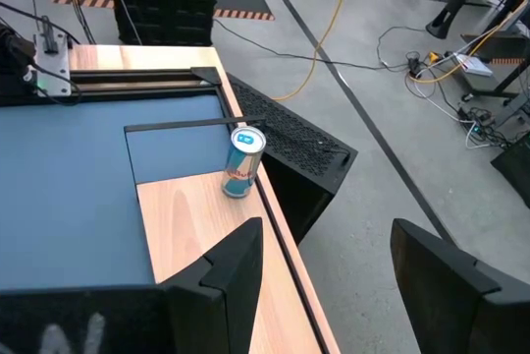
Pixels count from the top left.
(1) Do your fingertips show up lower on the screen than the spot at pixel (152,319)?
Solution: No.
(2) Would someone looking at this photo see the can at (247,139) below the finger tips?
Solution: No.
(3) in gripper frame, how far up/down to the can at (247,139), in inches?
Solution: Move the gripper 2.2 inches down.
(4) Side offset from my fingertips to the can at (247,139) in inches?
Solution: For the can at (247,139): 3.7 inches left.
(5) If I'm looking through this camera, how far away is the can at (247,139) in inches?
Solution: Depth: 18.8 inches.
